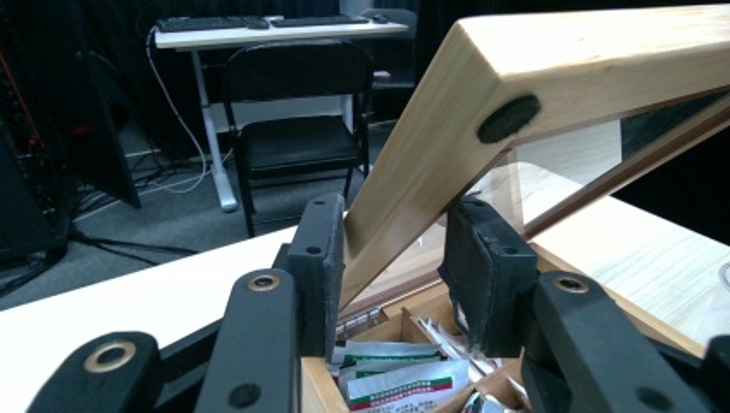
How much further from the lens than the surface at (309, 300) is the surface at (42, 52)? -> Around 4.1 feet deeper.
Estimate how far from the lens the surface at (47, 67) is. -> The camera is 4.5 feet from the surface at (47, 67).
need distance the surface at (42, 52) to the surface at (47, 67) -> approx 0.2 feet
Which of the two, the surface at (386, 381) or the surface at (50, 207), is further from the camera? -> That would be the surface at (50, 207).
